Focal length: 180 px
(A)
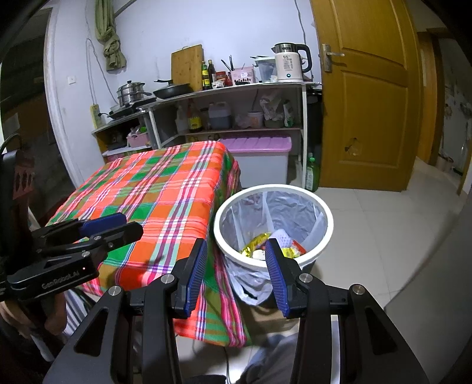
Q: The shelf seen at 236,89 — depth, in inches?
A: 36.3
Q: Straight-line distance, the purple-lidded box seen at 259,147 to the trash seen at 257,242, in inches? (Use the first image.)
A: 30.6
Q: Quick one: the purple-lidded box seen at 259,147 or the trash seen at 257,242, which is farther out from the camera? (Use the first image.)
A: purple-lidded box
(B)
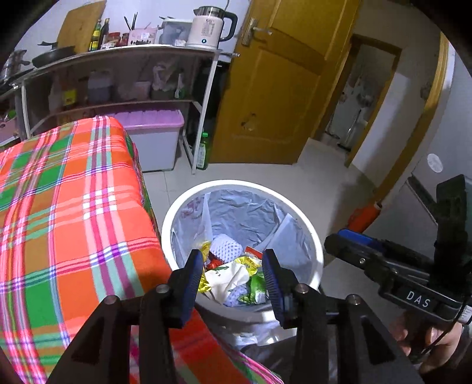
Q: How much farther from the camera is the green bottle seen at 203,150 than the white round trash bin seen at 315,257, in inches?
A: 30.6
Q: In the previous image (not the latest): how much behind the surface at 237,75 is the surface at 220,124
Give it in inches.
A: 13.2
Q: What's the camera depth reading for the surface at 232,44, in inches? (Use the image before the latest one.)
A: 40.5
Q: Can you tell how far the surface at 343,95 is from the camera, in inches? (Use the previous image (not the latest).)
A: 32.0
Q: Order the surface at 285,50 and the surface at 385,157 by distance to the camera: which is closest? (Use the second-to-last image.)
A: surface at 285,50
